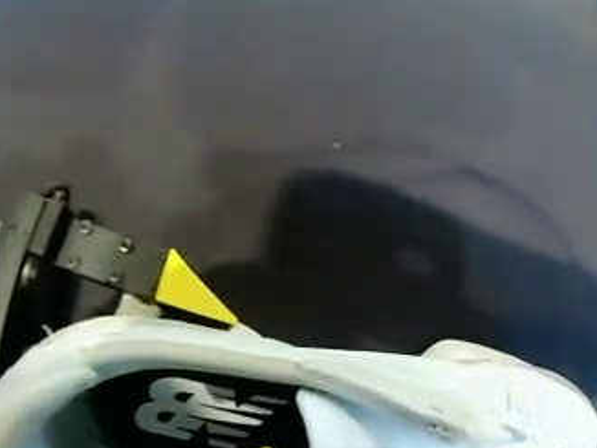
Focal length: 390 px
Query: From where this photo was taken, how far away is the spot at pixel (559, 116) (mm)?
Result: approx. 263 millimetres
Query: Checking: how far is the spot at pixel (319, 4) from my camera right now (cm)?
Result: approx. 23.8 centimetres
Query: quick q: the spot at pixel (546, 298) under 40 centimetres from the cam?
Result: yep
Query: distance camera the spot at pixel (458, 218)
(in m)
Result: approx. 0.219 metres
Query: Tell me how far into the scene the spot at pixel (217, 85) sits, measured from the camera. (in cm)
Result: approx. 21.1 centimetres
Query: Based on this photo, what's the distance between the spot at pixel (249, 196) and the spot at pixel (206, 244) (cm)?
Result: approx. 3.2 centimetres
